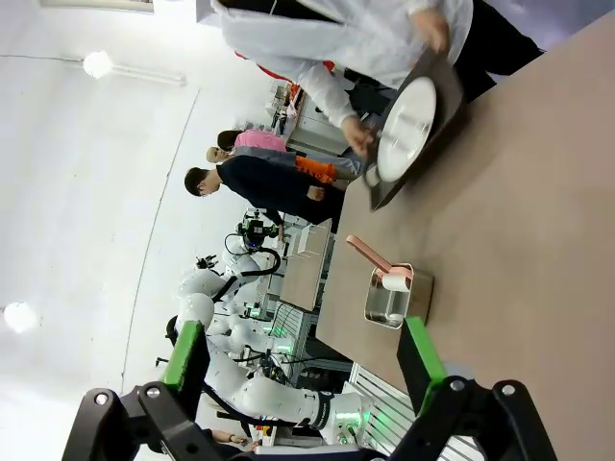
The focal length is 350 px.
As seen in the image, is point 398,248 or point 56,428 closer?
point 398,248

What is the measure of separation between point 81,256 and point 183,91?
10.254 feet

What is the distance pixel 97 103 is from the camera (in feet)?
15.440

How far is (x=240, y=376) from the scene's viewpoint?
975 mm

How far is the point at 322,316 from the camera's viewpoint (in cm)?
120.3

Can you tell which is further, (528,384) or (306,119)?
(306,119)

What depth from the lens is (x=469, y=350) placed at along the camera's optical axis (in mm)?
487

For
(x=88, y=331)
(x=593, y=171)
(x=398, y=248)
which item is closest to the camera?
(x=593, y=171)

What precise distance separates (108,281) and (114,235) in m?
0.706

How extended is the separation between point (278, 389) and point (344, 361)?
51.87 inches

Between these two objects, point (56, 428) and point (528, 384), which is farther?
point (56, 428)

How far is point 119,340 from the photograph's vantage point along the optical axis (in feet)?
15.106

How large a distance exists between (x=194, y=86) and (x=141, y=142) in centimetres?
130.5

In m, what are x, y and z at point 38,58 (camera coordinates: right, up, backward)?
(-4.660, 3.063, -4.127)

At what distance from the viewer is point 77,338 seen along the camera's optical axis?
171.77 inches

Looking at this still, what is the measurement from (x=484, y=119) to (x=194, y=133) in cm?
535.8

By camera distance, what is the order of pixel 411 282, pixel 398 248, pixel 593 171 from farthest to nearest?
pixel 398 248, pixel 411 282, pixel 593 171

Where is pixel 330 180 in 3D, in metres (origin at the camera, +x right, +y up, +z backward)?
(0.200, 0.532, -3.311)

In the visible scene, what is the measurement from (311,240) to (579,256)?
1.953 m

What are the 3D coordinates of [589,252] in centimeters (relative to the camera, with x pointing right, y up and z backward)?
(33.2, -1.9, -31.9)

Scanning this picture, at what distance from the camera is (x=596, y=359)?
0.270m

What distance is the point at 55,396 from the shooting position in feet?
13.404

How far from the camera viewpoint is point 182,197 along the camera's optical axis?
5.143 metres
